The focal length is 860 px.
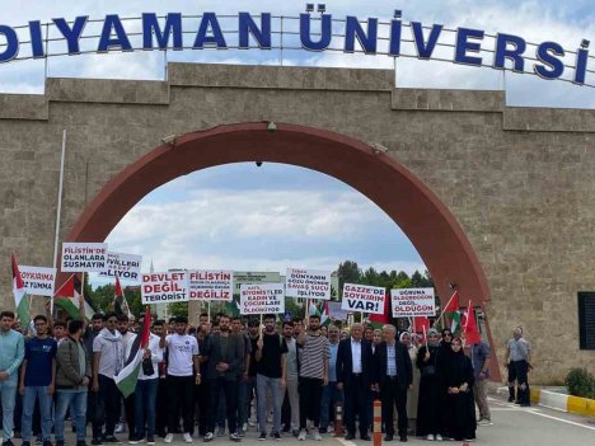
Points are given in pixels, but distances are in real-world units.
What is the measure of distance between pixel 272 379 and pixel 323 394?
0.86 m

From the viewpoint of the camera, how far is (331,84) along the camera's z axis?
23190 millimetres

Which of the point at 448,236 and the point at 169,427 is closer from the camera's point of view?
the point at 169,427

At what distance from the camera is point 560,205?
23.9 meters

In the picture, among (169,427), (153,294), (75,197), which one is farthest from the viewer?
(75,197)

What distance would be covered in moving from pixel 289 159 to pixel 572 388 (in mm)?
10092

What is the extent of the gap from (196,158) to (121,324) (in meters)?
11.7

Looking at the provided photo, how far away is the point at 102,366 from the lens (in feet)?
41.3

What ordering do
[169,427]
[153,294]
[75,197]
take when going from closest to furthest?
[169,427]
[153,294]
[75,197]

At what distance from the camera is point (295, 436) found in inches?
536

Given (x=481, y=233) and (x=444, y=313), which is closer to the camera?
(x=444, y=313)

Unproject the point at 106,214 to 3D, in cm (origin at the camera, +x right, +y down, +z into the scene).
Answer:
(-522, -24, 2323)

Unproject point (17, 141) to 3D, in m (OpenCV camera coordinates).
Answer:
(-7.32, -2.13, 22.13)

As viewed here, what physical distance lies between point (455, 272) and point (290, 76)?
284 inches

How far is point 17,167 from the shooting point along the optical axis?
22.0 meters

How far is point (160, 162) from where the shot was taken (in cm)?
2305

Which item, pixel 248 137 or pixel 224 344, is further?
pixel 248 137

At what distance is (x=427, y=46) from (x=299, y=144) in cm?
438

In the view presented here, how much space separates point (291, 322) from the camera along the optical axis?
14.1 m

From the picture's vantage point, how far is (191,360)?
13292 mm

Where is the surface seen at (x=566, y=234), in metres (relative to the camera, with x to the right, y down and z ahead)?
(7.37, 0.31, 23.81)

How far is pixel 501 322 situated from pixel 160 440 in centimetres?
1266

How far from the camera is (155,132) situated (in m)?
22.5
